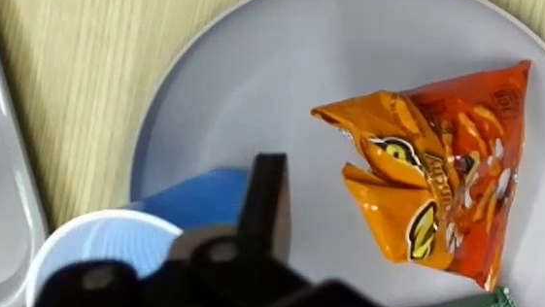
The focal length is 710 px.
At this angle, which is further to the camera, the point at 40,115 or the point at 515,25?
the point at 40,115

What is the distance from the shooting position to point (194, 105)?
400 mm

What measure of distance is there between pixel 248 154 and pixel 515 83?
0.497ft

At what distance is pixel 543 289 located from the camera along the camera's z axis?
0.373 meters

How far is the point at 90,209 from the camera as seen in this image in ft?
1.443

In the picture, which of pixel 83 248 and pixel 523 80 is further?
pixel 523 80

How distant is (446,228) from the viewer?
322mm

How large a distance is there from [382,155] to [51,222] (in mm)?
228

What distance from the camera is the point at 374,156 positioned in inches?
12.61

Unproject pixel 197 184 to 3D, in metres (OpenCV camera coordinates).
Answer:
(-0.037, 0.015, 0.364)

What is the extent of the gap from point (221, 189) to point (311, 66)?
8.1 cm

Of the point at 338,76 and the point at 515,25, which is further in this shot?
the point at 338,76

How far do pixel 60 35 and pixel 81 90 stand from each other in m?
0.034

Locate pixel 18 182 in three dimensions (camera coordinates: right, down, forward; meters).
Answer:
(-0.144, 0.015, 0.428)

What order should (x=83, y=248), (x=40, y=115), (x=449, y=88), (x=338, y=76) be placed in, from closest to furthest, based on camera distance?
(x=83, y=248) → (x=449, y=88) → (x=338, y=76) → (x=40, y=115)

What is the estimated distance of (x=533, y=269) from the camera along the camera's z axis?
37.3 centimetres

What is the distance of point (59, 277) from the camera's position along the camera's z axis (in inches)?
4.41

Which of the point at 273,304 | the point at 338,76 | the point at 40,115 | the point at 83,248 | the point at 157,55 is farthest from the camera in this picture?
the point at 40,115

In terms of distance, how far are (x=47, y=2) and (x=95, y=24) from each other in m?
0.032

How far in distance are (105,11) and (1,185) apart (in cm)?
12.6

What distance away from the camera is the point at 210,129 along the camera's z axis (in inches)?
15.89

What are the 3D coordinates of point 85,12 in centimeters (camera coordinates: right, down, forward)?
(-10.6, -8.1, 41.3)

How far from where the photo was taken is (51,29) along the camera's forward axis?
0.421m
